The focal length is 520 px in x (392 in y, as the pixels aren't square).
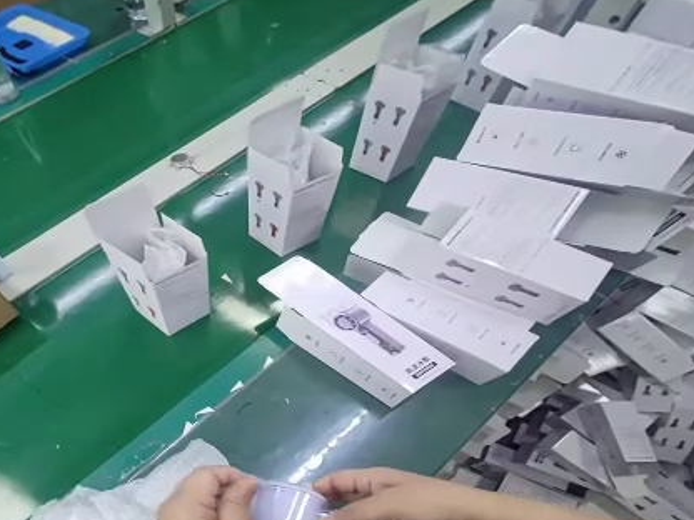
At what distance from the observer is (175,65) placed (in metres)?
1.16

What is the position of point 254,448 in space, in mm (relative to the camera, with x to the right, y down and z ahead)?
(-98, 282, 552)

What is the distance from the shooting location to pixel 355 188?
38.02 inches

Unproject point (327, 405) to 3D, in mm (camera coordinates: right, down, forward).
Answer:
(-18, 226, 606)

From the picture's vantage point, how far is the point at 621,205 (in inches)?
27.29

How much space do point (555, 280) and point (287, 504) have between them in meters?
0.41

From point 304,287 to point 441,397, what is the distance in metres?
0.25

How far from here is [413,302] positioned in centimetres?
65.3

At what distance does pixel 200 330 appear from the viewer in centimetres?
70.6

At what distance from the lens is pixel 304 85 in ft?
3.38

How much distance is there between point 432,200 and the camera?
0.67 metres

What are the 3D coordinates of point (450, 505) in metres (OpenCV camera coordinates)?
(0.075, 0.218, 0.338)

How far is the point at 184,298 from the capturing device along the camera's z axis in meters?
0.59

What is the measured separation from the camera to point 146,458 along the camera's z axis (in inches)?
20.13

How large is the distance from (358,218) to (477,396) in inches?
18.28
